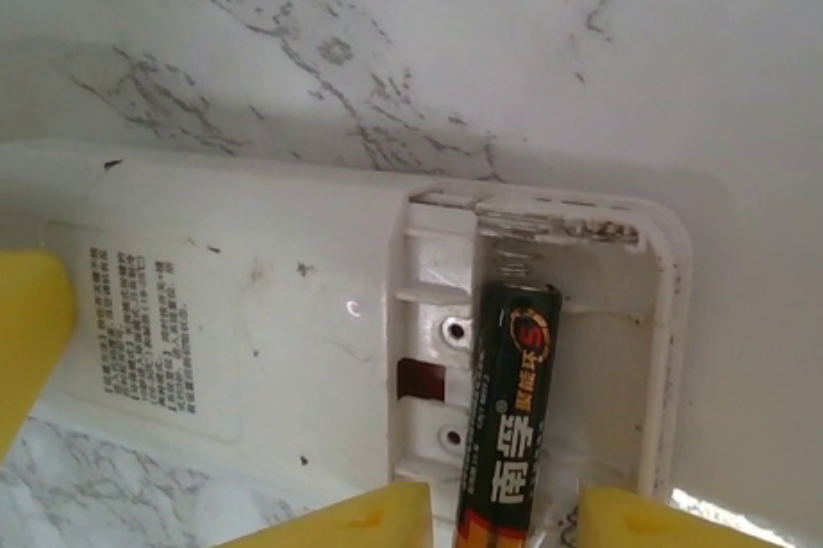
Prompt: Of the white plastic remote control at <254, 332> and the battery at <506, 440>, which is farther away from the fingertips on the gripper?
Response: The white plastic remote control.

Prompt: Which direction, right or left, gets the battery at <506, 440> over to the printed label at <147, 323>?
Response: Left.

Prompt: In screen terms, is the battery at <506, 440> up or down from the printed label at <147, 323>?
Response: Down.

